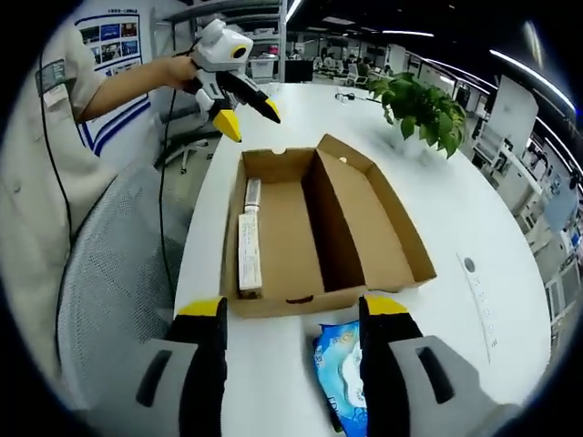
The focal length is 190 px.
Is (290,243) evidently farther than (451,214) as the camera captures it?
No

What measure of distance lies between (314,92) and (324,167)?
42.74 inches

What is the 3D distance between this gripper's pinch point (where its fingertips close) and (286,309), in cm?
10.0

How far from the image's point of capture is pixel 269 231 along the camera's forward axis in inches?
13.41

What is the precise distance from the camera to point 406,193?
432mm

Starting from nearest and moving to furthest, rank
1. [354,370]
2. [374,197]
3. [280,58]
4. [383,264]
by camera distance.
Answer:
[354,370] → [383,264] → [374,197] → [280,58]

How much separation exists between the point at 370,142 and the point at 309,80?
7.665 feet

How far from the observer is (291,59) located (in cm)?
199.4

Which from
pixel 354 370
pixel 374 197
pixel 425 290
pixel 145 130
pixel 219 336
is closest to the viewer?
pixel 219 336

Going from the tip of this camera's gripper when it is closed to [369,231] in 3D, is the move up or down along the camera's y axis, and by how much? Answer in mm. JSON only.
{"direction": "up", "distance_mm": 31}

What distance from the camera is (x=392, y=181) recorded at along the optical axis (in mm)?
462

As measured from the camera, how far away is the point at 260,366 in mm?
195

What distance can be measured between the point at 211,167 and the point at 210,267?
0.981 feet

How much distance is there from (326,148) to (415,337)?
378 mm

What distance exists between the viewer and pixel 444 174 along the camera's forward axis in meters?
0.52

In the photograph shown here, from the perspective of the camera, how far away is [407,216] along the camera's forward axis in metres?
0.31

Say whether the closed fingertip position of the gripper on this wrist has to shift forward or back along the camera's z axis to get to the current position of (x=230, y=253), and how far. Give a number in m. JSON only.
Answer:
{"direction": "forward", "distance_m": 0.098}

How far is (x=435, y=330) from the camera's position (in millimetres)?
211

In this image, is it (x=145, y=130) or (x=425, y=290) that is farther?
(x=145, y=130)

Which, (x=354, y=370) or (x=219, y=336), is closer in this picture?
(x=219, y=336)

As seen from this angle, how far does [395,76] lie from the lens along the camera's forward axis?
0.43 metres

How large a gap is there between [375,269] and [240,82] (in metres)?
0.35

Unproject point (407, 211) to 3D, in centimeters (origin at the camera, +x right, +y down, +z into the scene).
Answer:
(26.8, -0.9, 39.0)

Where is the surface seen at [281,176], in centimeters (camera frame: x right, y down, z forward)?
(-2.5, -8.6, 41.5)

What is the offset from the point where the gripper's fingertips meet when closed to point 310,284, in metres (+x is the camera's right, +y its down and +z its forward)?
(0.016, 0.050, 0.150)

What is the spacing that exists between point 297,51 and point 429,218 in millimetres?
6635

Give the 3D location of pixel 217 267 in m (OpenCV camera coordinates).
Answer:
(-0.124, 0.086, 0.293)
